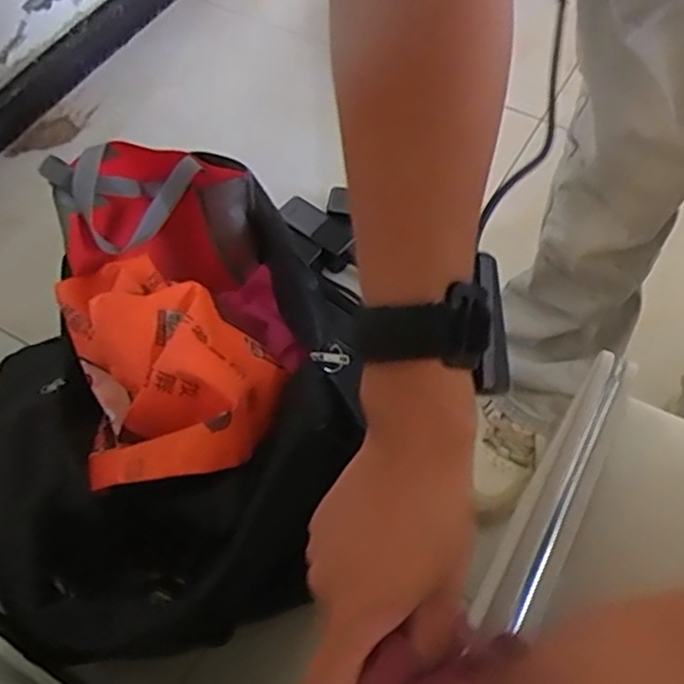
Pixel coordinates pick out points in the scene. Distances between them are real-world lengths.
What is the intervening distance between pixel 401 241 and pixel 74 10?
111.7 cm

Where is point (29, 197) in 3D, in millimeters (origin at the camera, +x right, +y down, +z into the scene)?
(-515, -237, 1162)

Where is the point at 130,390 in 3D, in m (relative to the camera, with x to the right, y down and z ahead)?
(-0.205, 0.047, 0.683)

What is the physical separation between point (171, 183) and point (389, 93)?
53.8 cm

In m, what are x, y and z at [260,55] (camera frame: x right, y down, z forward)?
(-0.178, -0.626, 1.538)

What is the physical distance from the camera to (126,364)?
657mm

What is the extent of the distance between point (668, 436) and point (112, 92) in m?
1.139

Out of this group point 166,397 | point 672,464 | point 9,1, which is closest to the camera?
point 672,464

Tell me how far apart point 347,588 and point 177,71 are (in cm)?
127.0

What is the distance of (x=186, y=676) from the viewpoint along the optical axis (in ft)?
2.664

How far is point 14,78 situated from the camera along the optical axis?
1.127m

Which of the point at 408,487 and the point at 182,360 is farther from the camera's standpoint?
the point at 182,360

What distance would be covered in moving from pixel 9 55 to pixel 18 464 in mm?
775

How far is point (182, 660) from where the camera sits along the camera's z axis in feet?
2.669

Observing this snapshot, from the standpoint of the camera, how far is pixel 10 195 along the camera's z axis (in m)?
1.155

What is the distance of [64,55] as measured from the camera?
1.183 metres

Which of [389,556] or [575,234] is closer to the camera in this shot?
[389,556]

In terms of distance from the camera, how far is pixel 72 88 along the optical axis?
4.012 ft

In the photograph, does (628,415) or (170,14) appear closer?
(628,415)

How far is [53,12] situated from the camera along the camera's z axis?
3.701ft

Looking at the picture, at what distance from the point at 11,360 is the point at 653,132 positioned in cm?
79.9

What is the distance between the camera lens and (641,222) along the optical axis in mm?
652

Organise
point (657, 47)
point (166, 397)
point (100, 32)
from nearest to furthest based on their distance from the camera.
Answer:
point (657, 47), point (166, 397), point (100, 32)
